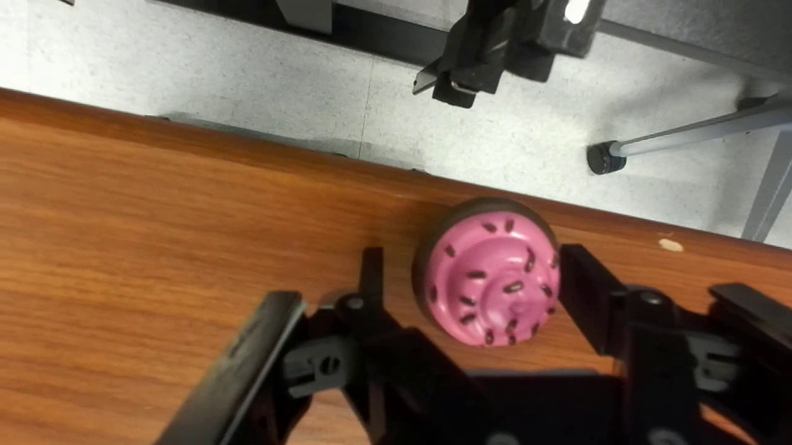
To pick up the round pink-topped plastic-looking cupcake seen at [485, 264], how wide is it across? 4.6 centimeters.
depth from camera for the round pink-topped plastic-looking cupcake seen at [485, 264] 13.7 centimeters.
